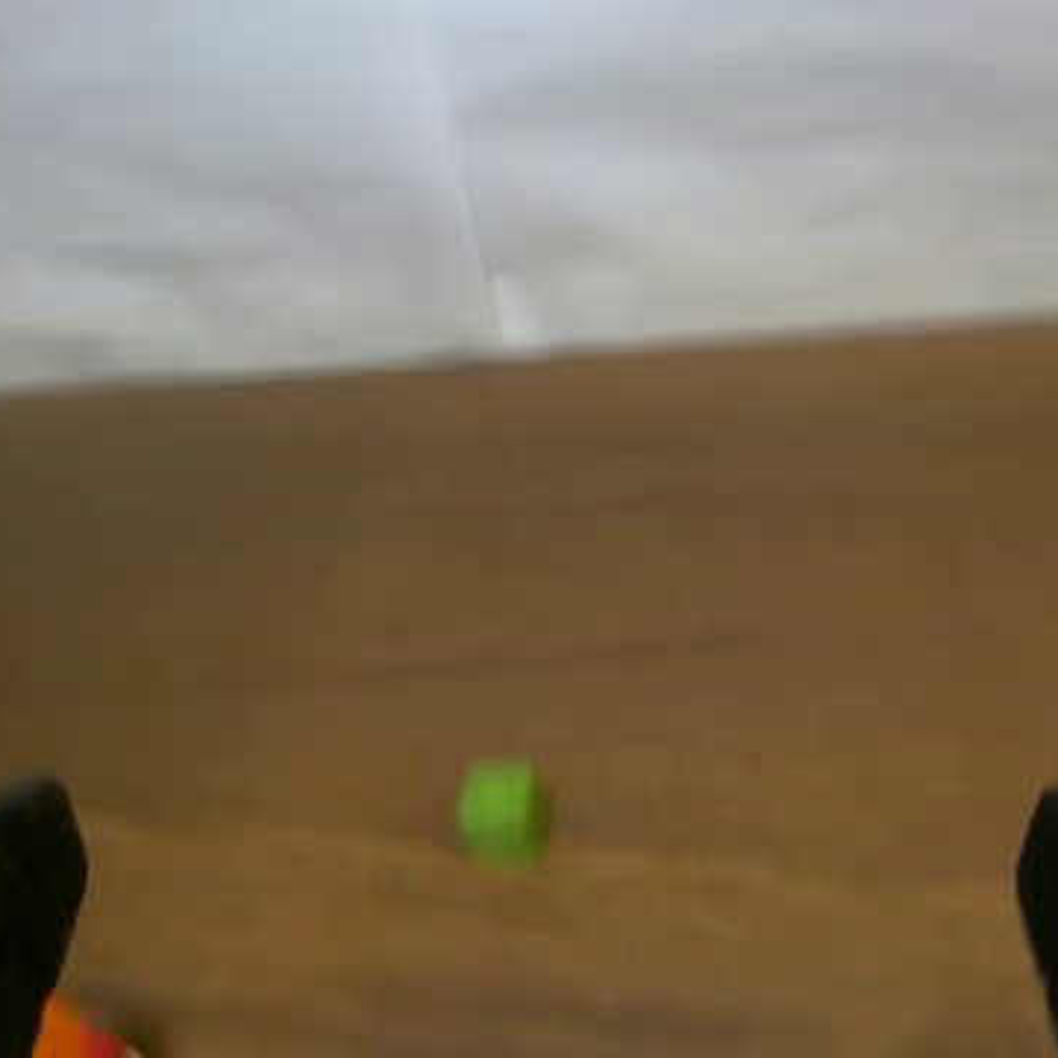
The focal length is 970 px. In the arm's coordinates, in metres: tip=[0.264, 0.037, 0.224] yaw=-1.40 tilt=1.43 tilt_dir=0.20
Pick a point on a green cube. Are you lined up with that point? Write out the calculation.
Green cube: at (498, 809)
Going straight down, the gripper lands: below the image
Gap right in the image ~ -0.063 m
Gap up in the image ~ 0.169 m
Image right, in the arm's axes = (cos(yaw), sin(yaw)) = (cos(-1.40), sin(-1.40)) = (0.170, -0.985)
Image up, in the arm's axes = (-sin(yaw), cos(yaw)) = (0.985, 0.170)
Move = gap right * image right + gap up * image up = -0.063 * (0.170, -0.985) + 0.169 * (0.985, 0.170) = (0.156, 0.091) m
New position = tip + move = (0.264, 0.037) + (0.156, 0.091) = (0.420, 0.128) m
Distance to move = sqrt(0.156**2 + 0.091**2) = 0.181 m
Lined up (within 0.02 m)? 0.181 >= 0.02, so no
